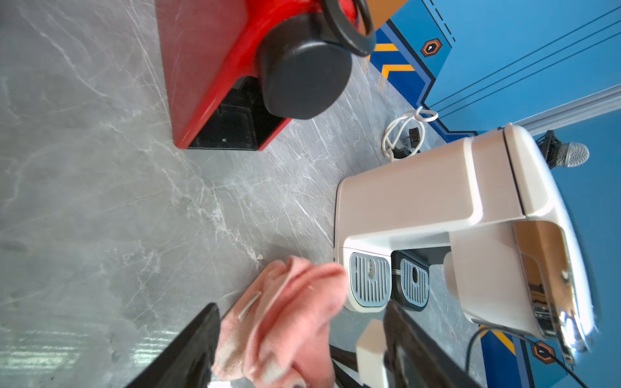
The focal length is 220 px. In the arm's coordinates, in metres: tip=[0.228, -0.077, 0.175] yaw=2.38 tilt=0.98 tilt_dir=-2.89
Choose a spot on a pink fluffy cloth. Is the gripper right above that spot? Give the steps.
Pink fluffy cloth: at (275, 328)
Spot straight below the gripper: (202, 286)
Error right in the picture ≈ 0.050 m
Error up in the picture ≈ -0.030 m
Picture right, in the arm's axes = (cos(yaw), sin(yaw)) = (cos(2.38), sin(2.38)) = (-0.724, 0.690)
Picture up, in the arm's axes = (-sin(yaw), cos(yaw)) = (-0.690, -0.724)
Move = error right × picture right + error up × picture up = 0.050 × (-0.724, 0.690) + (-0.030) × (-0.690, -0.724) = (-0.016, 0.056) m
New position = tip + move = (0.228, -0.077) + (-0.016, 0.056) = (0.212, -0.021) m
Distance to move = √((-0.016)² + 0.056²) = 0.058 m
Lined up (within 0.02 m)? 0.058 ≥ 0.02, so no
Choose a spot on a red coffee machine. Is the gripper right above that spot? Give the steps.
Red coffee machine: at (257, 58)
Spot straight below the gripper: (202, 286)
Error right in the picture ≈ -0.025 m (measured parallel to the ground, though from here the point appears right of the landing spot)
Error up in the picture ≈ 0.129 m
Picture right, in the arm's axes = (cos(yaw), sin(yaw)) = (cos(2.38), sin(2.38)) = (-0.724, 0.690)
Picture up, in the arm's axes = (-sin(yaw), cos(yaw)) = (-0.690, -0.724)
Move = error right × picture right + error up × picture up = -0.025 × (-0.724, 0.690) + 0.129 × (-0.690, -0.724) = (-0.071, -0.111) m
New position = tip + move = (0.228, -0.077) + (-0.071, -0.111) = (0.157, -0.188) m
Distance to move = √((-0.071)² + (-0.111)²) = 0.132 m
Lined up (within 0.02 m)? 0.132 ≥ 0.02, so no
